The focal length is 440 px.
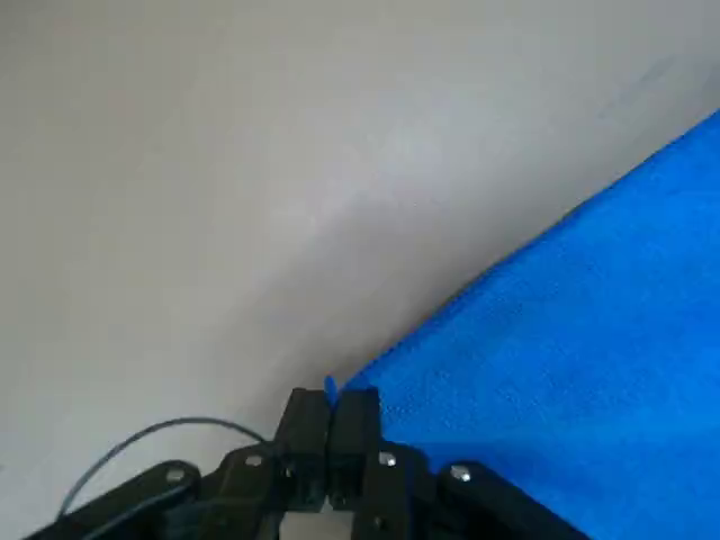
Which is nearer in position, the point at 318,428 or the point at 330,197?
the point at 318,428

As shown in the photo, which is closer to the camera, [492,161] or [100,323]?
[492,161]

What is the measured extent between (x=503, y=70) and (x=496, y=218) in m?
0.07

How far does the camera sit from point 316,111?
220 mm

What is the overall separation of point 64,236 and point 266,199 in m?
0.12

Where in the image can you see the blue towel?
(561, 339)

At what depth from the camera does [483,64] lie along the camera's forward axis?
21.1 centimetres

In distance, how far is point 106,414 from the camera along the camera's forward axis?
0.25 meters

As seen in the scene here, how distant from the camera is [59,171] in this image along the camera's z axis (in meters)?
0.24

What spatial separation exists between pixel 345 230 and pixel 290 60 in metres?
0.09

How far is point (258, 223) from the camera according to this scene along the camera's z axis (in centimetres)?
22.9

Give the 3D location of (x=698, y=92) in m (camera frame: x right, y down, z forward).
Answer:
(0.157, -0.086, 0.203)

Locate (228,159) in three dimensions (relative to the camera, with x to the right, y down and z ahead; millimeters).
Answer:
(-70, -60, 227)

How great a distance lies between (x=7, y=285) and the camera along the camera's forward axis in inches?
9.68

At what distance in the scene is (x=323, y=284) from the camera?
22.9 cm

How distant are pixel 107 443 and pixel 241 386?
0.09 metres

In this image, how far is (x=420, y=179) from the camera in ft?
0.72
